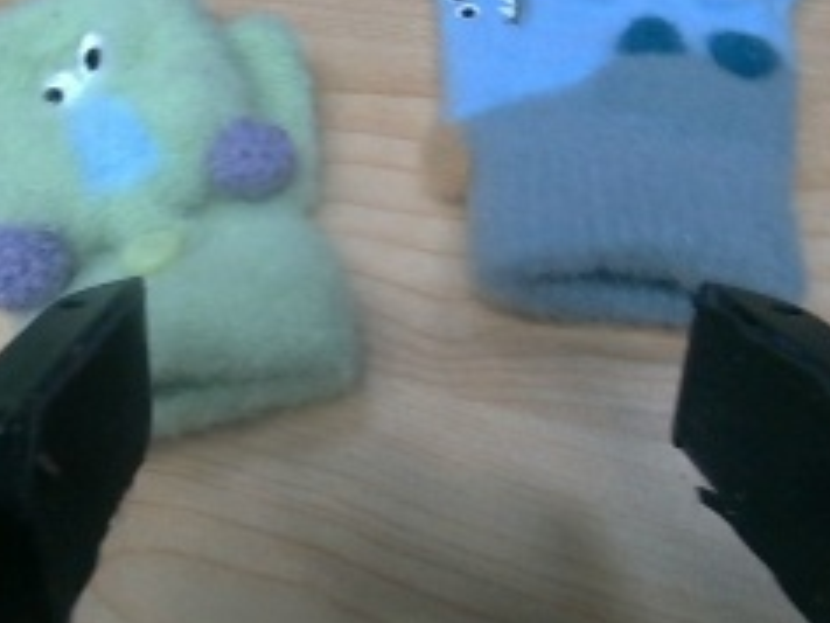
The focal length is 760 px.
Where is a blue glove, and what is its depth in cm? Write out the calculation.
Pixel: (628, 85)
Endpoints: (441, 94), (795, 109)
Apparent size = sqrt((795 - 441)^2 + (109 - 94)^2) = 354 px
Real size ≈ 7.0 cm
Distance from the camera = focal length * real size / apparent size = 760 * 7.0 / 354 = 15.0 cm
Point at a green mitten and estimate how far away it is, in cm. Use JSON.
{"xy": [127, 208], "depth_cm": 14.0}
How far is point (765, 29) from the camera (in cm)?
16.1
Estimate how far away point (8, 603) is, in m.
0.068
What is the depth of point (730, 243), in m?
0.124
